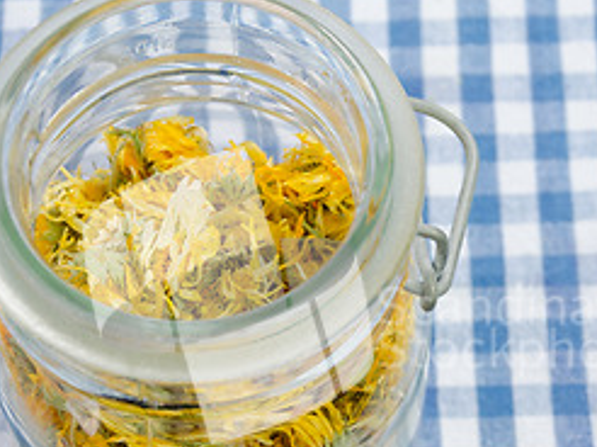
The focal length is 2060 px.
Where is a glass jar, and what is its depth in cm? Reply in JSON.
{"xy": [209, 389], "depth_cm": 41.8}
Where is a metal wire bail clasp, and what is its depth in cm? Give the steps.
Pixel: (462, 214)
Edges: (430, 309), (457, 117)
Span in the image = sqrt((457 - 430)^2 + (309 - 117)^2) = 194 px
Physical span: about 4.4 cm
Depth = focal length * physical span / span in the image = 2060 * 4.4 / 194 = 46.7 cm
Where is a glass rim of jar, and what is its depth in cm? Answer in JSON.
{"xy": [188, 338], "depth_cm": 40.4}
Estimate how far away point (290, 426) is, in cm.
45.1
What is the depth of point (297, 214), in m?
0.453
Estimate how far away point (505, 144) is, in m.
0.561
